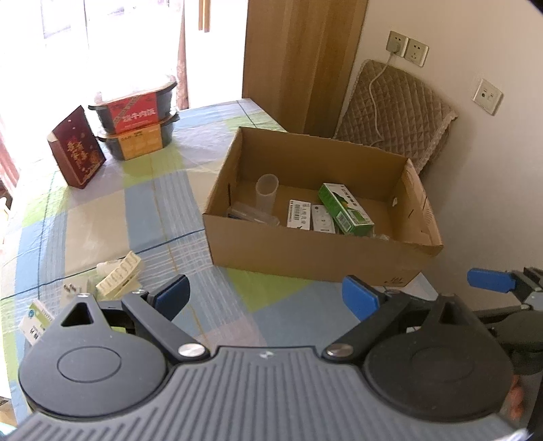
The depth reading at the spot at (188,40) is 42.7 inches.
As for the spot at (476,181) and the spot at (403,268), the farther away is the spot at (476,181).
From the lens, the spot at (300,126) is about 40.2 inches away.
